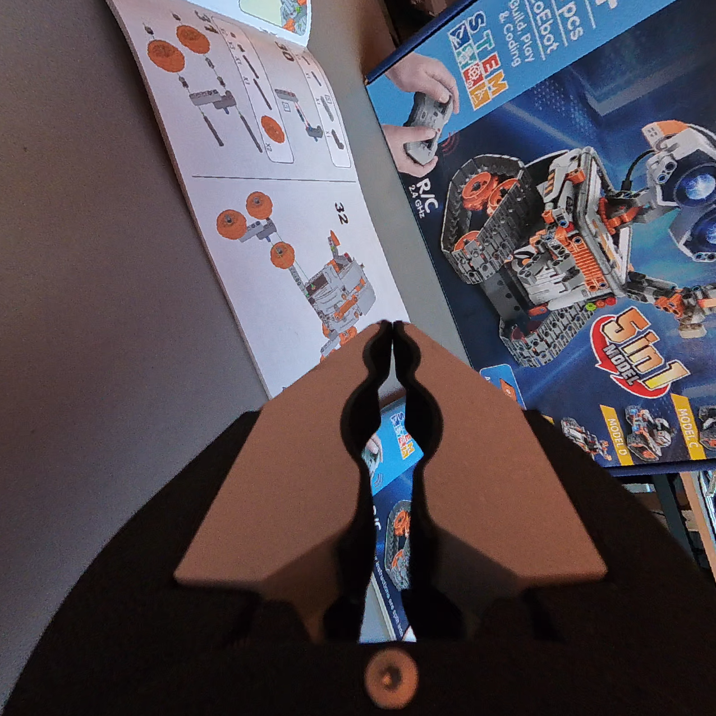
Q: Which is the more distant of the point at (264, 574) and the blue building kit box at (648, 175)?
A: The blue building kit box at (648, 175) is farther.
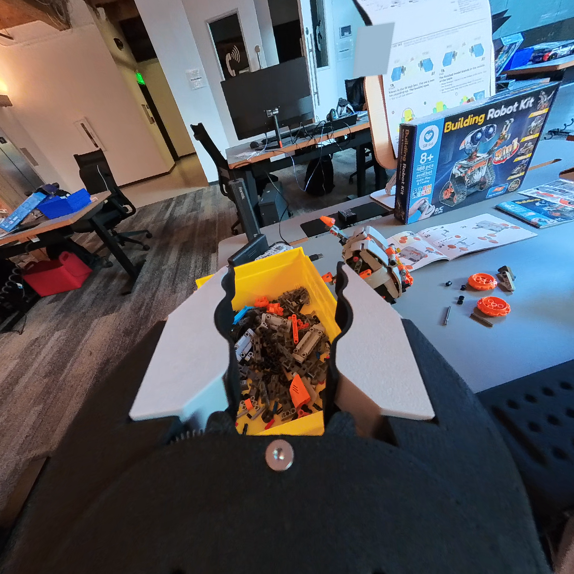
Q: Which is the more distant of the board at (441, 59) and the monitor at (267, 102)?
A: The monitor is farther.
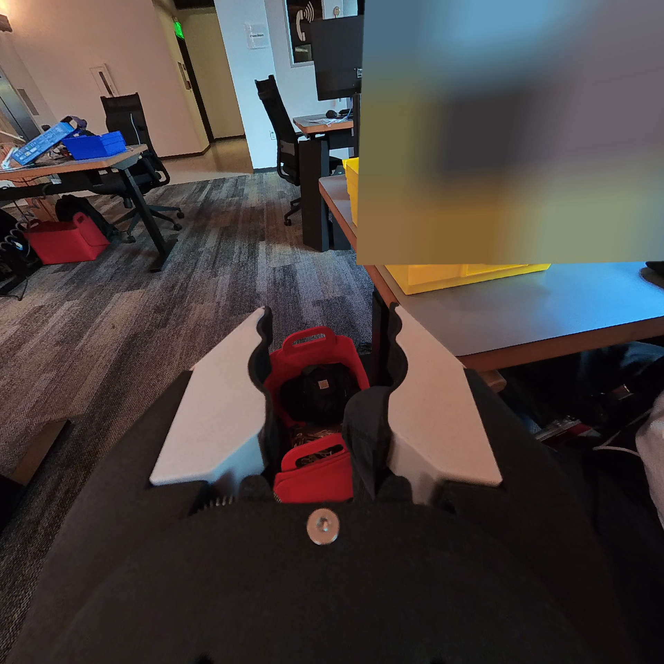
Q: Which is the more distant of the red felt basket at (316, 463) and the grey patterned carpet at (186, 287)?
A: The grey patterned carpet is farther.
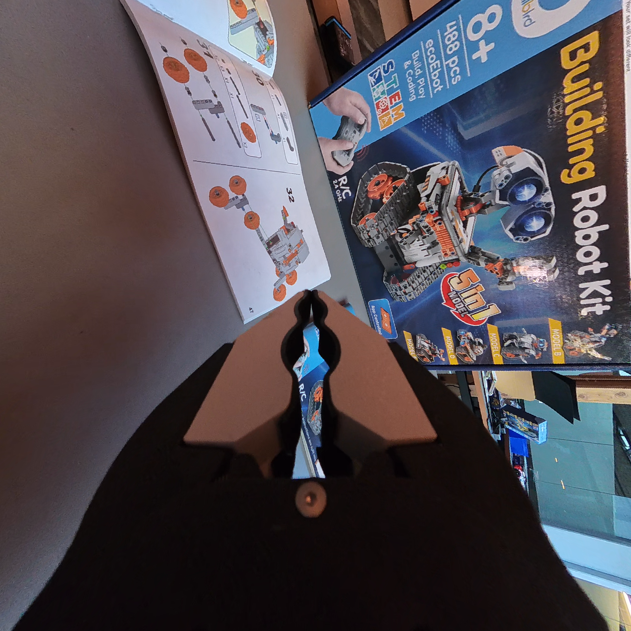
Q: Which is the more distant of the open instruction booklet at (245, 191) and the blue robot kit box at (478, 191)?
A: The blue robot kit box is farther.
